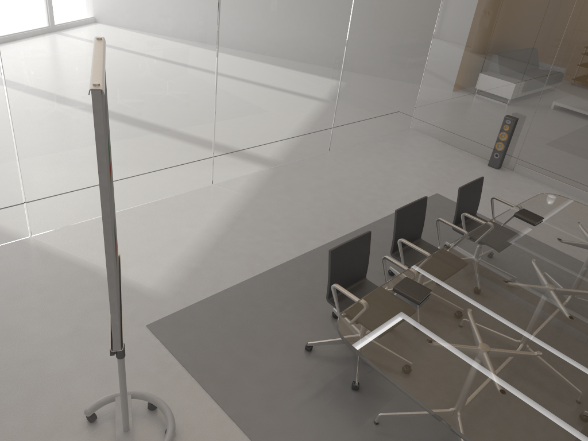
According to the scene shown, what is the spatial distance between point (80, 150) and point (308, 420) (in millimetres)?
2875

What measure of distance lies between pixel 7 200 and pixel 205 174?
1925mm

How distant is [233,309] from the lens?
3.84 meters

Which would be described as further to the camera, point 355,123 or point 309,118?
point 355,123

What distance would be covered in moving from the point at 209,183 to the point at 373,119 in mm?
2771

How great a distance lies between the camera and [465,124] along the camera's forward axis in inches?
284

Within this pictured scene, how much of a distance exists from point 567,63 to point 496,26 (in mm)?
1022

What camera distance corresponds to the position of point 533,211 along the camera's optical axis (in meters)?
4.25

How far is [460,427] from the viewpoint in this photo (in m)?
2.28

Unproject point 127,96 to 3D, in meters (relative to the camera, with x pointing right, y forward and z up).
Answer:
(-1.43, 4.37, 1.07)

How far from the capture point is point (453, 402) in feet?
7.87

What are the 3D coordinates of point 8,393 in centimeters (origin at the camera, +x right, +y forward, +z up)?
(-168, 300, -102)

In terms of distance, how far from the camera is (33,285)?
3814 millimetres

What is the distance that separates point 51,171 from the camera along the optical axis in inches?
165

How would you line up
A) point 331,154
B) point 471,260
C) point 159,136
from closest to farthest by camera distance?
point 471,260 → point 159,136 → point 331,154

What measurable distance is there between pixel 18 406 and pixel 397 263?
248 centimetres

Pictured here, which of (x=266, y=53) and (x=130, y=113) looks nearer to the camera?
(x=130, y=113)

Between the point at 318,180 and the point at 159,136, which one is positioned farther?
the point at 318,180

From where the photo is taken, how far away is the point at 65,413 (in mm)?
2924

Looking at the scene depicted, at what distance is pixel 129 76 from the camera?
14.1 feet

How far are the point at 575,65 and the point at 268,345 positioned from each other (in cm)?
503

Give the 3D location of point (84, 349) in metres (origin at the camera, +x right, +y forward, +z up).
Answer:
(-1.38, 3.35, -0.85)

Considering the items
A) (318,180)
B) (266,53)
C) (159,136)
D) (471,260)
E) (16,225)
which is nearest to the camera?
(471,260)
